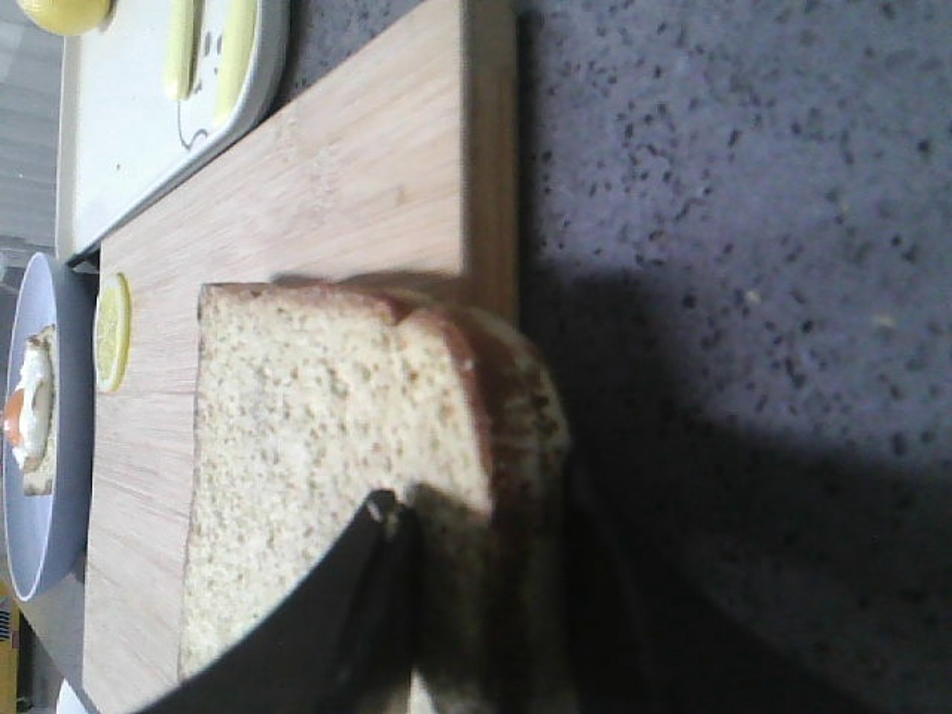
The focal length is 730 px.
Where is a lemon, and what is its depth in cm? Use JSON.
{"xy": [113, 305], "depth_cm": 36.0}
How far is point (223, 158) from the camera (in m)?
0.26
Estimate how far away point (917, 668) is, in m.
0.10
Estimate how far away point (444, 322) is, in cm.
12.2
